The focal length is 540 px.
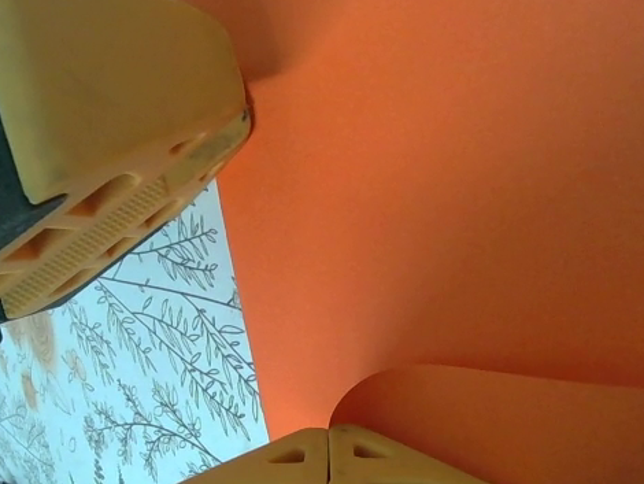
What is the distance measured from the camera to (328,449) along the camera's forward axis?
0.081 m

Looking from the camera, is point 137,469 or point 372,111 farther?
point 137,469

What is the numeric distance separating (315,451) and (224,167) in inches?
2.43

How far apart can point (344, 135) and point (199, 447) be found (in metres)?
0.101

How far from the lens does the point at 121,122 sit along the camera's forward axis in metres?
0.071

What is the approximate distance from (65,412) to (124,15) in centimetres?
20.6

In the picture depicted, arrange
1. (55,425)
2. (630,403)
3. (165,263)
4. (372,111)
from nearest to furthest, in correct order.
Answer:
(630,403)
(372,111)
(165,263)
(55,425)

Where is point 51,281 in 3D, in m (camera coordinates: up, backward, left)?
(-0.008, -0.103, 0.052)

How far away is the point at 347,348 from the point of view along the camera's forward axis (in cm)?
9.8

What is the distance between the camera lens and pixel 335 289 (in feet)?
0.321

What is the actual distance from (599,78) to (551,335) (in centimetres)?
3.2

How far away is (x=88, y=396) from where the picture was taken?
0.206 metres

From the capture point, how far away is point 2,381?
0.314 m

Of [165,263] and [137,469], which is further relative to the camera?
[137,469]

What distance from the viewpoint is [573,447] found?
6.5cm

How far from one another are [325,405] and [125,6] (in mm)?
76

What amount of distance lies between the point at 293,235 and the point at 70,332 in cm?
14.3

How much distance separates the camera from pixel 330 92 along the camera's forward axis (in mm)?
90

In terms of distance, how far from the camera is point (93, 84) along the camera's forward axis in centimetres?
7.0

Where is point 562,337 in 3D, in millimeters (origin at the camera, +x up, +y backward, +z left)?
(-12, -69, -31)

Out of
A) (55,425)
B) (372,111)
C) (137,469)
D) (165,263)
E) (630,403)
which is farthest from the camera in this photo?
(55,425)

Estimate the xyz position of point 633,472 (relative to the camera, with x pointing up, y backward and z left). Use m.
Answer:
(-0.026, -0.060, -0.036)

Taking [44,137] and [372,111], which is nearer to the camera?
[44,137]
